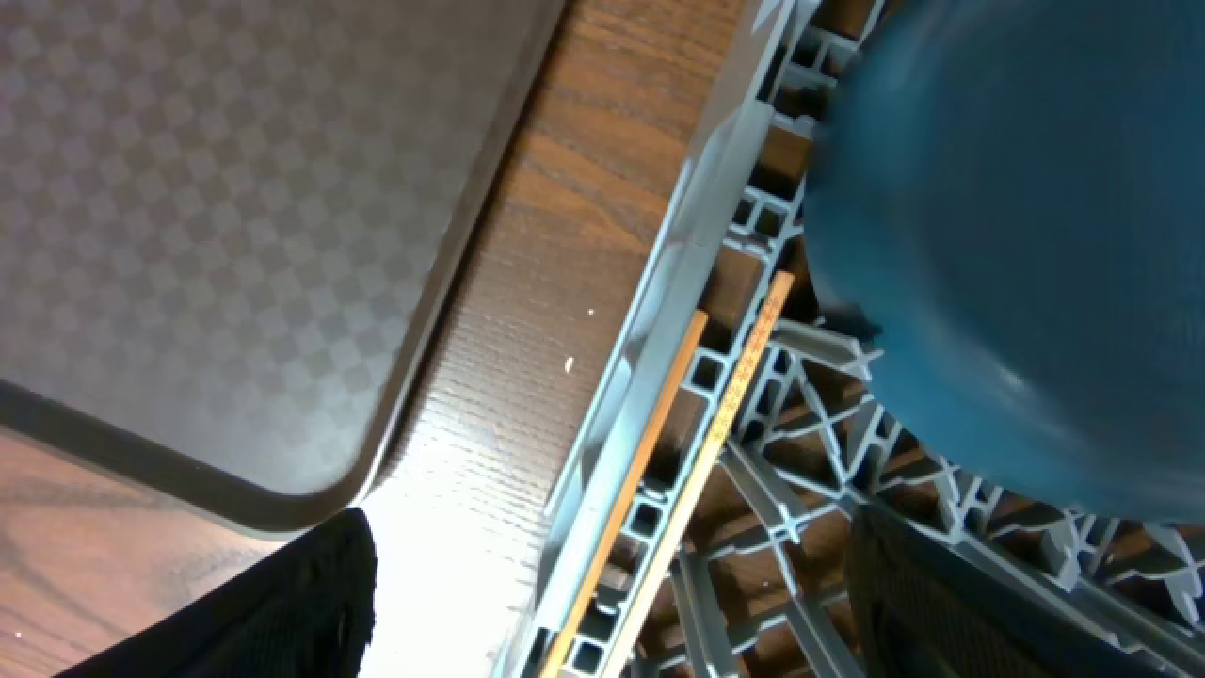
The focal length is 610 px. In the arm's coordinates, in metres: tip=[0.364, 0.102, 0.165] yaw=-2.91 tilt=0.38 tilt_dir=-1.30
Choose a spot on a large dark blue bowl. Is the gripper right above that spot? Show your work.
Large dark blue bowl: pixel (1006, 204)
Where the gripper would land: (602, 448)
Offset right in the picture ≈ 0.108 m
Offset up in the picture ≈ 0.067 m
Picture right, in the arm's axes = (cos(yaw), sin(yaw)) = (cos(-2.91), sin(-2.91)) = (-0.973, -0.230)
Picture up, in the arm's axes = (-sin(yaw), cos(yaw)) = (0.230, -0.973)
Move = offset right · picture right + offset up · picture up = 0.108 · (-0.973, -0.230) + 0.067 · (0.230, -0.973) = (-0.090, -0.090) m
Target = tip + move = (0.364, 0.102) + (-0.090, -0.090) = (0.274, 0.012) m
Length of the move = √((-0.090)² + (-0.090)²) = 0.127 m
Lined up (within 0.02 m)? 0.127 ≥ 0.02, so no
